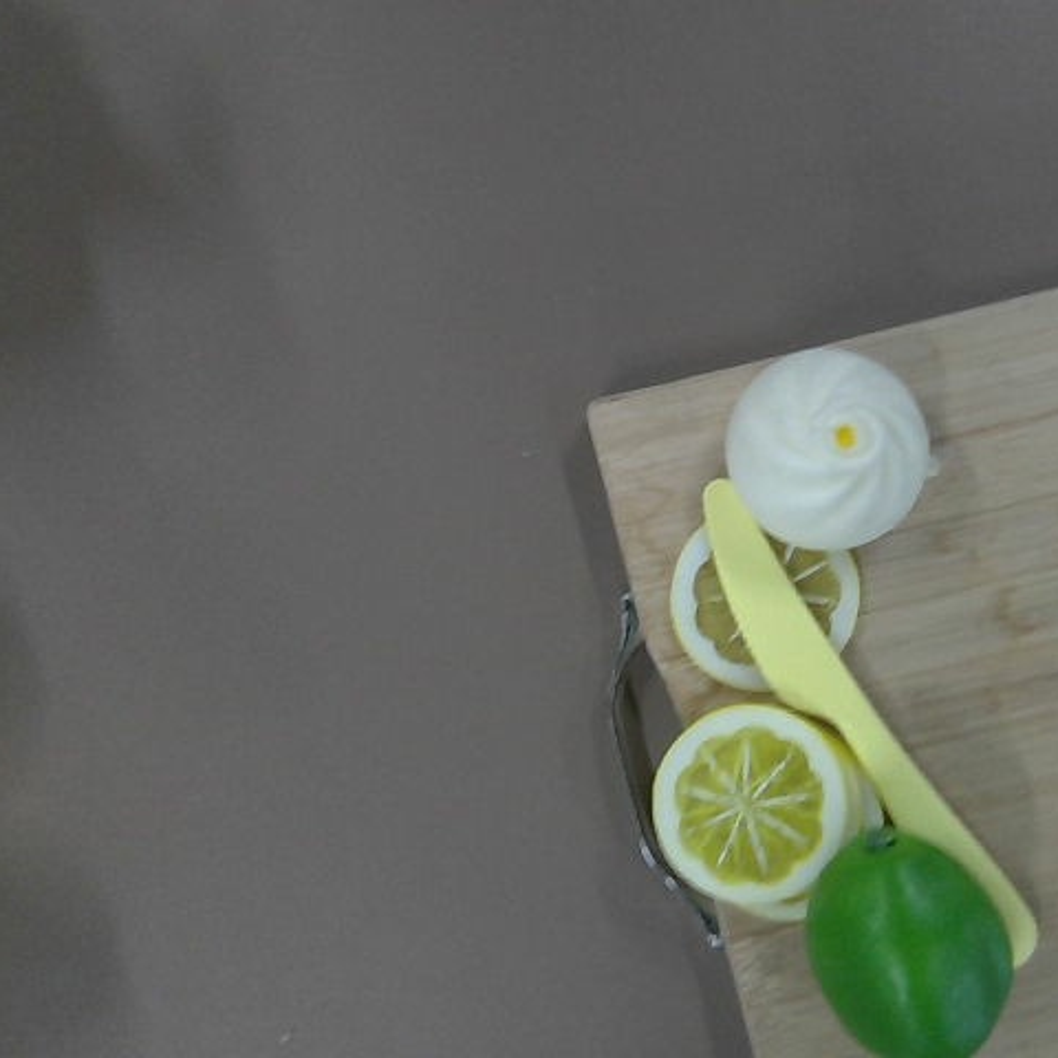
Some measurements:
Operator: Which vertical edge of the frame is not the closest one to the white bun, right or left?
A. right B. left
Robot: B
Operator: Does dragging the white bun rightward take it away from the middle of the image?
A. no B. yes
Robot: B
